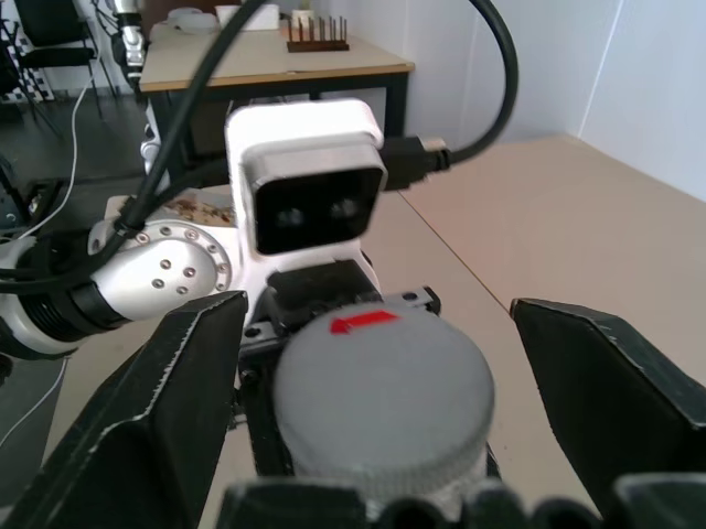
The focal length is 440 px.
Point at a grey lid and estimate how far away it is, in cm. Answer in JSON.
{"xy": [383, 405], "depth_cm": 8.5}
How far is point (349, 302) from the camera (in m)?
0.144
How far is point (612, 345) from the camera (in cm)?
6.9
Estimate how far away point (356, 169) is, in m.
0.124
